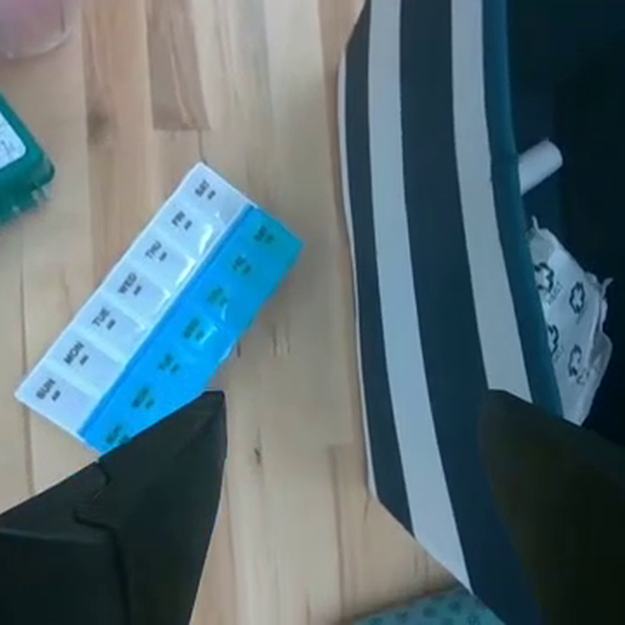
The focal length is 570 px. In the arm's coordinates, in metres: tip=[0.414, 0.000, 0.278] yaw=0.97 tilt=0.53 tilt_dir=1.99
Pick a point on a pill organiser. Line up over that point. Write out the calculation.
Pill organiser: at (138, 353)
Going straight down, the gripper lands at: (189, 377)
Offset right in the picture ≈ -0.035 m
Offset up in the picture ≈ 0.016 m
Picture right, in the arm's axes = (cos(yaw), sin(yaw)) = (cos(0.97), sin(0.97)) = (0.565, 0.825)
Picture up, in the arm's axes = (-sin(yaw), cos(yaw)) = (-0.825, 0.565)
Move = offset right × picture right + offset up × picture up = -0.035 × (0.565, 0.825) + 0.016 × (-0.825, 0.565) = (-0.033, -0.020) m
New position = tip + move = (0.414, 0.000) + (-0.033, -0.020) = (0.381, -0.020) m
Length of the move = √((-0.033)² + (-0.020)²) = 0.039 m
Lined up to begin with (within 0.02 m)? 0.039 ≥ 0.02, so no
